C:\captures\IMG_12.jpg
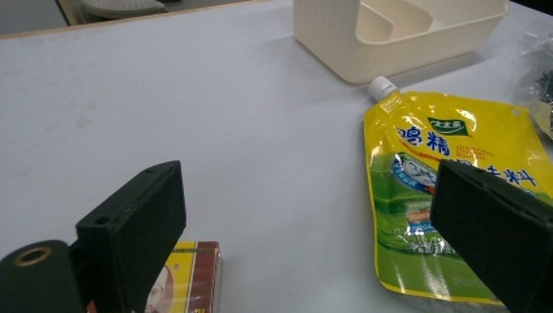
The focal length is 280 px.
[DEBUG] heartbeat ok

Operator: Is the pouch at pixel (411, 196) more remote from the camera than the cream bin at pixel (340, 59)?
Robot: no
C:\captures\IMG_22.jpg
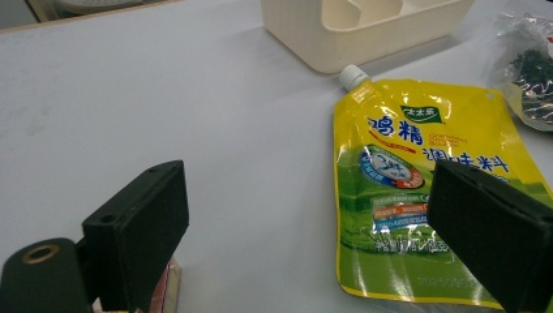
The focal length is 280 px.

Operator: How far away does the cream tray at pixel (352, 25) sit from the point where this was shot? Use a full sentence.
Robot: The cream tray at pixel (352, 25) is at a depth of 25.2 cm.
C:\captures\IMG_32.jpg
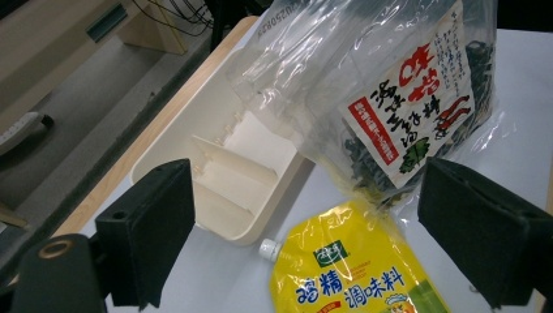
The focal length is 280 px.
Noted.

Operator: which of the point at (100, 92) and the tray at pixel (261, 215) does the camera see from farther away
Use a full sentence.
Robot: Between the point at (100, 92) and the tray at pixel (261, 215), the object deeper in the scene is the point at (100, 92).
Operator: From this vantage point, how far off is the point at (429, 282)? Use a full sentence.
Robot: The camera is separated from the point at (429, 282) by 26.5 cm.
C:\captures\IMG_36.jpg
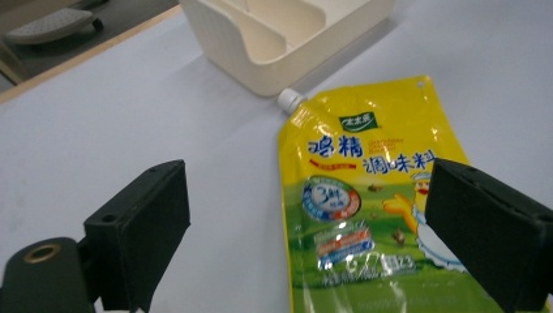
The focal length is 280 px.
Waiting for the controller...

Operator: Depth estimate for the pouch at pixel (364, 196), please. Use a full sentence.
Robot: The depth of the pouch at pixel (364, 196) is 19.8 cm.
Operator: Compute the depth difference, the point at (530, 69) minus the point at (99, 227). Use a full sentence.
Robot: Compared with the point at (99, 227), the point at (530, 69) is farther from the lens by 21.6 cm.
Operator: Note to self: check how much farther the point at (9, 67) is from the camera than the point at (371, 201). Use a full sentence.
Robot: Compared with the point at (371, 201), the point at (9, 67) is farther from the lens by 92.6 cm.
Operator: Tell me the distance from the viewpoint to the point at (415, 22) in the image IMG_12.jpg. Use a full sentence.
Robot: The distance from the camera to the point at (415, 22) in the image IMG_12.jpg comes out to 28.1 cm.
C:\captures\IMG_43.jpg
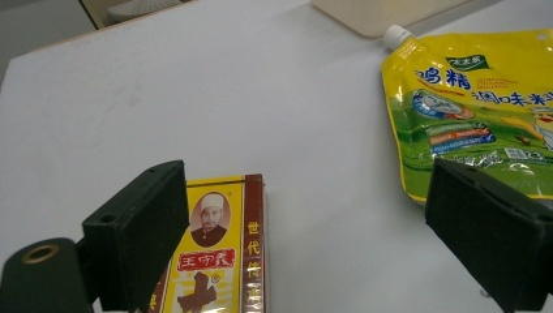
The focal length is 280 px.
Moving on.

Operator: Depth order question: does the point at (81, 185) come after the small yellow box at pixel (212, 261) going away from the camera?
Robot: yes
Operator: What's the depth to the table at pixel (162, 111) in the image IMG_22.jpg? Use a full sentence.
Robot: The distance from the camera to the table at pixel (162, 111) in the image IMG_22.jpg comes out to 23.4 cm.
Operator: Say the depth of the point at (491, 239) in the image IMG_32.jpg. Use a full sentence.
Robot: The point at (491, 239) in the image IMG_32.jpg appears at a camera distance of 6.5 cm.
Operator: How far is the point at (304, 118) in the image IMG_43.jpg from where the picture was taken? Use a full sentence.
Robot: The estimated depth of the point at (304, 118) in the image IMG_43.jpg from the camera is 23.1 cm.
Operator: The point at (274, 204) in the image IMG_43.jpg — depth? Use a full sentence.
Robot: From where the picture was taken, the point at (274, 204) in the image IMG_43.jpg is about 18.4 cm away.
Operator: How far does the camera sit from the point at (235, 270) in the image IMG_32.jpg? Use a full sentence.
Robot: The estimated depth of the point at (235, 270) in the image IMG_32.jpg from the camera is 31.7 cm.
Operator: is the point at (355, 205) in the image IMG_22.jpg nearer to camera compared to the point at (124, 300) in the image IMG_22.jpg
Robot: no
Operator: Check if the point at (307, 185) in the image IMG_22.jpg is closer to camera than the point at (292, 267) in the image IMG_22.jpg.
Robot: no
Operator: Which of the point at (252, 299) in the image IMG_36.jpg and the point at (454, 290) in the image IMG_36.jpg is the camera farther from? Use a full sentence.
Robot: Of the pair the point at (252, 299) in the image IMG_36.jpg and the point at (454, 290) in the image IMG_36.jpg, the one farther out is the point at (252, 299) in the image IMG_36.jpg.
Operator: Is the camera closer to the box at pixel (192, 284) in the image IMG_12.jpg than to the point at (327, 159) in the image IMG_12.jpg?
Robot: yes
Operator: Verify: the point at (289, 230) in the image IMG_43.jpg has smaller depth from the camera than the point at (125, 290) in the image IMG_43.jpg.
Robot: no
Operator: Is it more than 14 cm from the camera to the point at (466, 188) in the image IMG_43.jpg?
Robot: no
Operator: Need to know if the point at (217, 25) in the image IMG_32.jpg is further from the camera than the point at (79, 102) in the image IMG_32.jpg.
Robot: no
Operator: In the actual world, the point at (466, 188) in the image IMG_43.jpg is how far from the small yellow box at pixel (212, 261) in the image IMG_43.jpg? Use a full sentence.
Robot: A string stretched from the point at (466, 188) in the image IMG_43.jpg to the small yellow box at pixel (212, 261) in the image IMG_43.jpg would measure 11.4 cm.
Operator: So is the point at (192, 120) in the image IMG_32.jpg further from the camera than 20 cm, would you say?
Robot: yes
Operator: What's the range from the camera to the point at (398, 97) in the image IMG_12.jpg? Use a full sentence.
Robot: The camera sees the point at (398, 97) in the image IMG_12.jpg at a depth of 24.9 cm.
